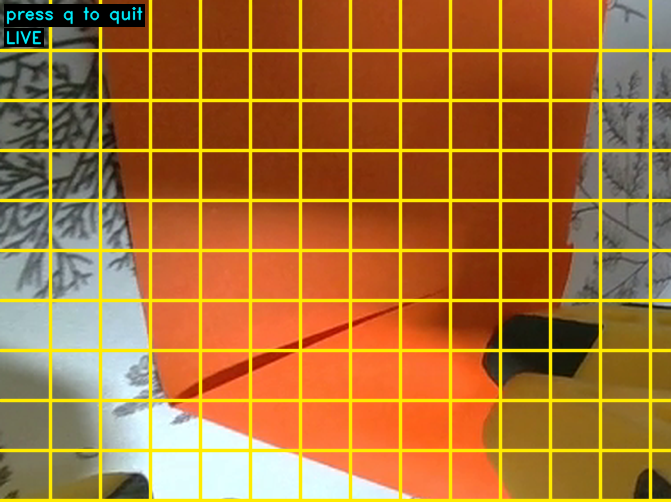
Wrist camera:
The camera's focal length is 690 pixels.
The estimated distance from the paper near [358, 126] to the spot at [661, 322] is 9 cm.
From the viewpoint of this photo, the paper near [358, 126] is 11 cm away.
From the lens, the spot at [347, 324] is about 12 cm away.
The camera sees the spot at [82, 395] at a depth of 10 cm.
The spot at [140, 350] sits 10 cm from the camera.
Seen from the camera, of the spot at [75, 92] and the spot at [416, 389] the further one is the spot at [416, 389].
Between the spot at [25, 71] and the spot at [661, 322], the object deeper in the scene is the spot at [661, 322].
